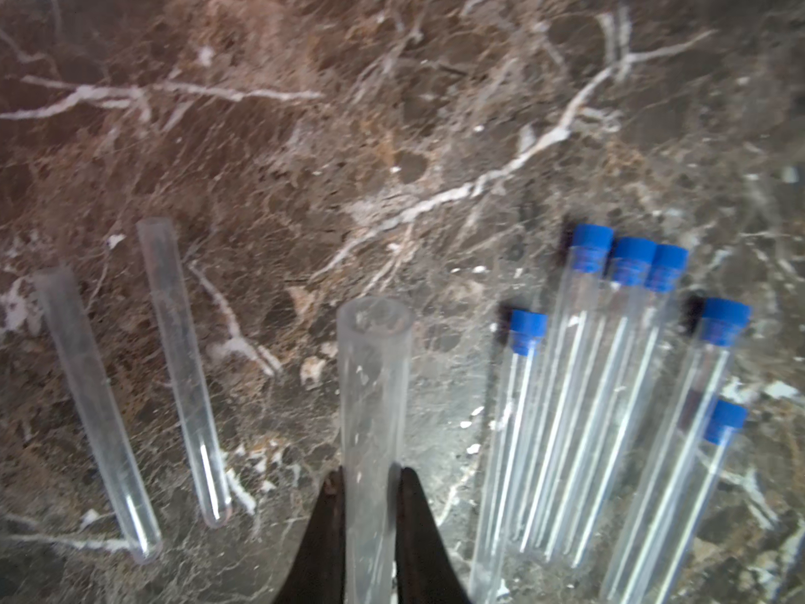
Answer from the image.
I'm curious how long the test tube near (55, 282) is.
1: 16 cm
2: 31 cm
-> 1
